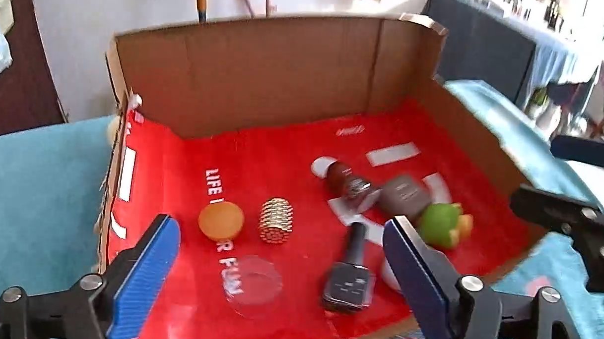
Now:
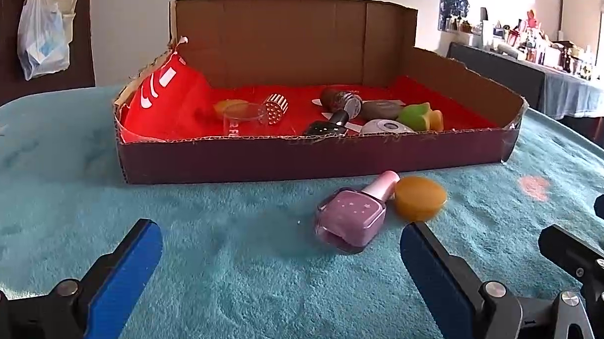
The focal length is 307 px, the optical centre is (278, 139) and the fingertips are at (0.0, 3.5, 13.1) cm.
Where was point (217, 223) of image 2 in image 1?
out of view
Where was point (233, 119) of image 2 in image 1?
[225, 237]
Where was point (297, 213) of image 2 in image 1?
out of view
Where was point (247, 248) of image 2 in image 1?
out of view
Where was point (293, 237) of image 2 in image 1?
out of view
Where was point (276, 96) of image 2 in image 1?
[278, 205]
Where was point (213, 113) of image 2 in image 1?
[197, 218]
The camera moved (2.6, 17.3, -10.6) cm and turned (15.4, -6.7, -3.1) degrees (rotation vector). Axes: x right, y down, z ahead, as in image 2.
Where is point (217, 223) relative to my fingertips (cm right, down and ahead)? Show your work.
Same point in image 1: out of view, so can't triangulate
Depth by eye ≈ 19.1 cm
Right of the camera ≈ -4.0 cm
Down from the camera ≈ 5.5 cm
From the fingertips = (right, down, depth) − fingertips = (-4.0, 5.5, 19.1) − (0.0, 3.5, 13.1) = (-4.0, 2.0, 6.0) cm
Between the fingers? no
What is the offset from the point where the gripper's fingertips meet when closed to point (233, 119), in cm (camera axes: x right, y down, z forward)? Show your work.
Same point in image 1: (225, 237)
Lens distortion: small
Without the rotation = (225, 237) rotated by (-15.4, 6.7, 3.1) degrees = (249, 334)
Shift in y = 334 − 119 = 215 px
Pixels from centre = 334 − 139 = 195 px
Depth = (focal length × move down − pixels from centre × move ahead) ÷ shift = (307 × 17.3 − 195 × (-10.6)) ÷ 215 = (5311.1 − (-2067)) ÷ 215 = 7378.1 ÷ 215 = 34.3 cm
Right of the camera = (x − centre x) × depth ÷ focal length = (233 − 278) × 34.3 ÷ 307 = -5.0 cm
Down from the camera = (y − centre y) × depth ÷ focal length = (119 − 139) × 34.3 ÷ 307 = -2.2 cm
From the fingertips = (right, down, depth) − fingertips = (-5.0, -2.2, 34.3) − (0.0, 3.5, 13.1) = (-5.0, -5.7, 21.2) cm
Between the fingers? no
